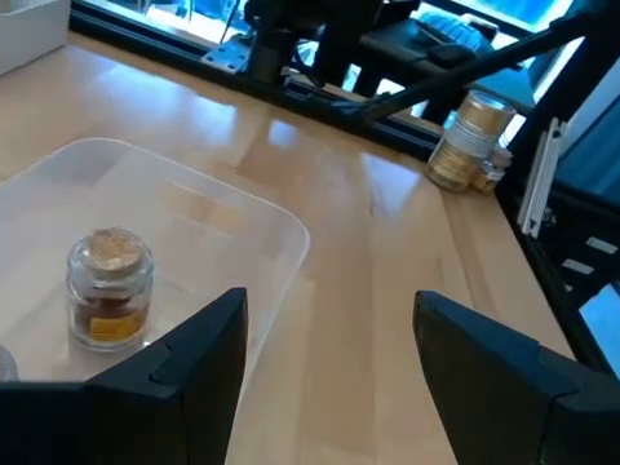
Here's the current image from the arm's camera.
how about the spot at 585,297, is it farther than 170 centimetres from the camera
Write 1 for yes and 0 for no.
0
distance from camera to the spot at 341,115?
Around 56.1 centimetres.
As seen in the photo, which lies farther from the camera: the spot at 500,402 or the spot at 87,438?
The spot at 500,402.
At what distance from the camera does the spot at 306,428 appear?
Around 22.9 centimetres.
Distance of the spot at 589,124 from the lens?
Around 218.8 centimetres.
